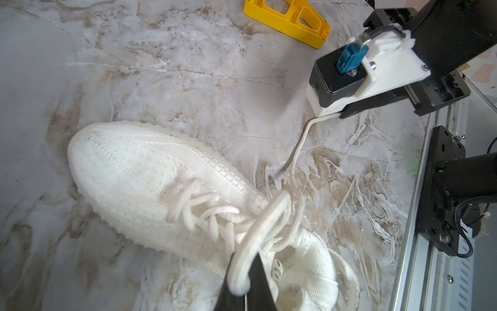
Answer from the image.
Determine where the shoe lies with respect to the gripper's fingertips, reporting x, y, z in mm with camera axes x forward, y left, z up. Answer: (29, 55, 30)
